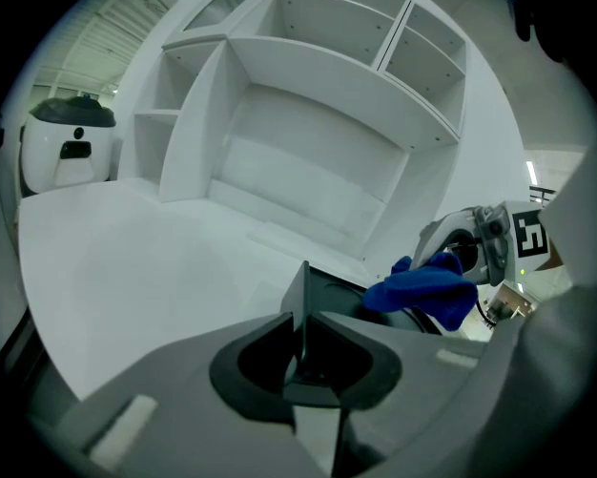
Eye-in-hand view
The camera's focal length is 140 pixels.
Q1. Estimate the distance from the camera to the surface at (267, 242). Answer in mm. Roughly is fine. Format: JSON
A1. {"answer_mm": 371}

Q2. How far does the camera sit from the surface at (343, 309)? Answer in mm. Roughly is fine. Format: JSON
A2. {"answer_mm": 144}

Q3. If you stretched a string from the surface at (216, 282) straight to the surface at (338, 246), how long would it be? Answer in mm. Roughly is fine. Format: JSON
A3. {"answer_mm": 458}

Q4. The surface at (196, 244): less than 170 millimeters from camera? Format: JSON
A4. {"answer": false}

